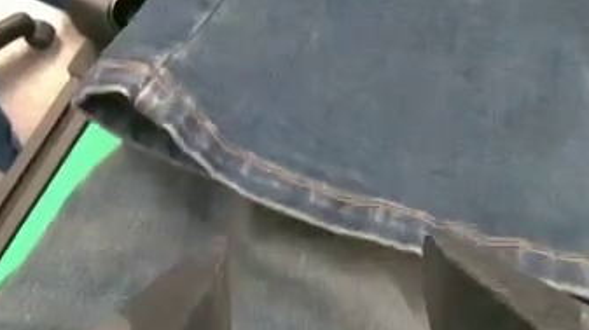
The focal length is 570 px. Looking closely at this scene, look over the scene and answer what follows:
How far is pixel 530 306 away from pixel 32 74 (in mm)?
1224

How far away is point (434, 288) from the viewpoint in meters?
0.097

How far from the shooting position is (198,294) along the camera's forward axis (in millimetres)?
76

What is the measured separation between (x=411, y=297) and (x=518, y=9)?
0.124 metres

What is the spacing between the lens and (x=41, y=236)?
244mm

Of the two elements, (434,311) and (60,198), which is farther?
(60,198)

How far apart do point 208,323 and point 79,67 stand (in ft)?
0.813

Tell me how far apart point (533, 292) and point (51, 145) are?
26.0 centimetres

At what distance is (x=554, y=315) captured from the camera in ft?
0.235

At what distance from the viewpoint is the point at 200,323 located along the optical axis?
75mm

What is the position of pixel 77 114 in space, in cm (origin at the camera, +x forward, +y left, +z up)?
(28.9, 11.4, 2.6)

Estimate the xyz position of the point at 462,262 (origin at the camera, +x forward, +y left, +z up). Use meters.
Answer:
(0.088, -0.026, -0.015)

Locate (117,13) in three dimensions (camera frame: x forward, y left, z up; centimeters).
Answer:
(25.8, 8.2, 7.1)

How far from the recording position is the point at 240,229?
227mm

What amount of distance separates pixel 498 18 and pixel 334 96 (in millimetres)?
78

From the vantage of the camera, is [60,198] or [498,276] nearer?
[498,276]

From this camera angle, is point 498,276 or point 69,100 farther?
point 69,100

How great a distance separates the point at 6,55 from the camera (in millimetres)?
1137

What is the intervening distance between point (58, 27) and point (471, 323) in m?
1.238

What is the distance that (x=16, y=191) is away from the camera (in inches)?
10.84

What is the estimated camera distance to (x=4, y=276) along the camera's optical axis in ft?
0.854
